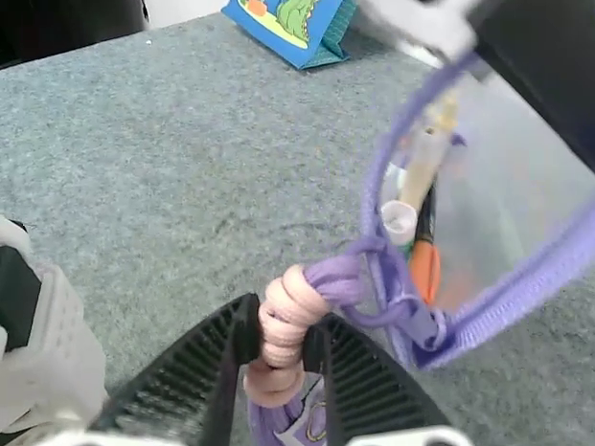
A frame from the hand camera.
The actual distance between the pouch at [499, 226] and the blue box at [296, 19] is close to 357 millimetres.
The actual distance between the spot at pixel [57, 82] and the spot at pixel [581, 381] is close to 586 millimetres.
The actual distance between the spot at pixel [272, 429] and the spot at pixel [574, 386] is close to 224 millimetres.
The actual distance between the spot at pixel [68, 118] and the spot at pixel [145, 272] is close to 241 millimetres.
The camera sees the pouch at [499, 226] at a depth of 355 millimetres.
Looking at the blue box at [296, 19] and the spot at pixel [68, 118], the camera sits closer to the spot at pixel [68, 118].
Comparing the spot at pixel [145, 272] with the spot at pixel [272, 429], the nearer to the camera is the spot at pixel [272, 429].
